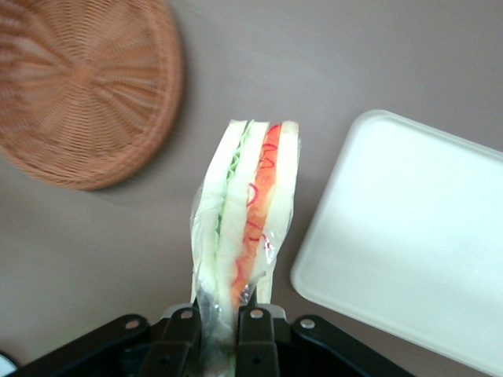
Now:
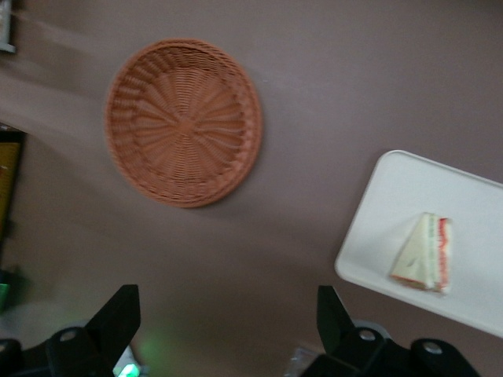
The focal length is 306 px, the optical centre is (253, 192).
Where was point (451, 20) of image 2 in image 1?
out of view
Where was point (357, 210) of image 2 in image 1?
[323, 199]
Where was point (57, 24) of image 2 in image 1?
out of view
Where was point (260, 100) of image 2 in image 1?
[188, 38]
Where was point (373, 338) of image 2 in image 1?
on the gripper
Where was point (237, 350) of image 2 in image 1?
out of view
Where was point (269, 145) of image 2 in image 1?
[200, 105]
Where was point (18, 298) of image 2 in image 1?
out of view
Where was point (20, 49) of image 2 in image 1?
out of view
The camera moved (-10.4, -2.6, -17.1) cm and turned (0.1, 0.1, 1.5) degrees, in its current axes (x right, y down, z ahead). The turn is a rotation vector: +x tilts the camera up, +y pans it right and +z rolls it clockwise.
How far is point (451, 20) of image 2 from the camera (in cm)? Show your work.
In image 1: out of view, so can't triangulate
Depth ≈ 50.9 cm
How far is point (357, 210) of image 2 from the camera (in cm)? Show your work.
In image 1: (323, 199)
Lens distortion: small
Without the rotation = (323, 199) rotated by (-0.1, -0.1, -1.5) degrees = (323, 198)
Parallax in x = 323 - 357 = -34 px
Pixels from centre = 323 - 253 = 70 px
Depth = (focal length × move right - pixels from centre × move ahead) / parallax = (306 × (-10.4) - 70 × (-17.1)) / (-34) = (-3182.4 - (-1197)) / (-34) = -1985.4 / (-34) = 58.4 cm
